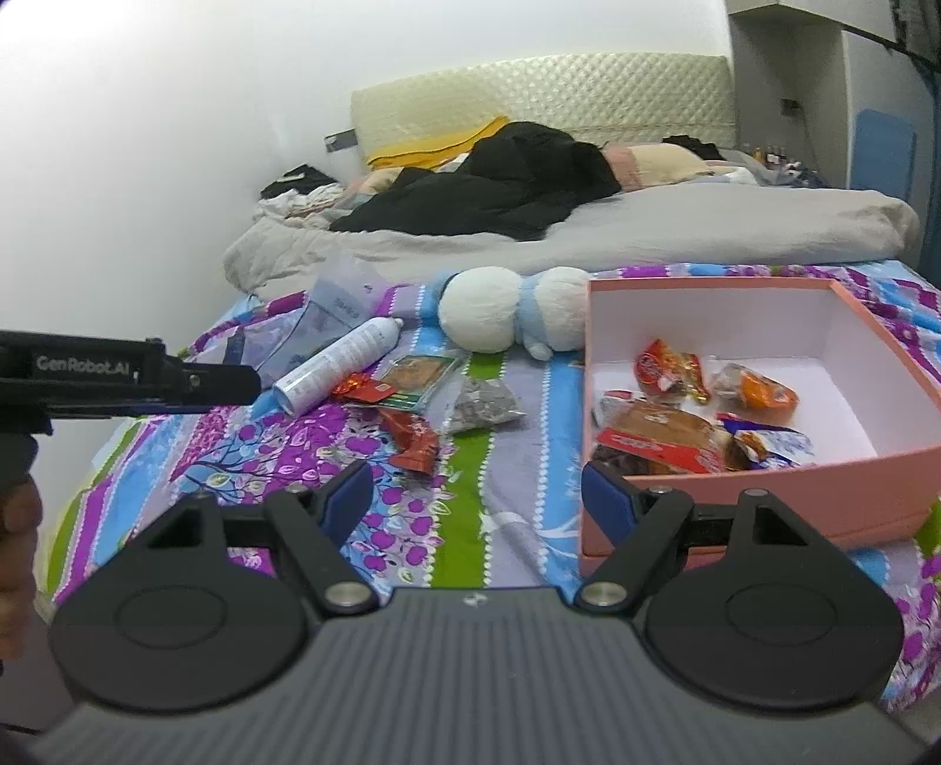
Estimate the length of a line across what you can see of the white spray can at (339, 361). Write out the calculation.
True size ≈ 5.3 cm
Opposite edges: (329, 345), (349, 376)
Apparent size = √((349 − 329)² + (376 − 345)²) = 37 px
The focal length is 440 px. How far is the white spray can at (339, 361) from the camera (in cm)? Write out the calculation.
Distance from the camera = focal length × true size ÷ apparent size = 440 × 5.3 ÷ 37 = 63.0 cm
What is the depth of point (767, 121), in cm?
157.7
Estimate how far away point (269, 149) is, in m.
1.851
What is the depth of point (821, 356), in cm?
45.8
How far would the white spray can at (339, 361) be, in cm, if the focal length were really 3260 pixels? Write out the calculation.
Distance from the camera = focal length × true size ÷ apparent size = 3260 × 5.3 ÷ 37 = 467.0 cm
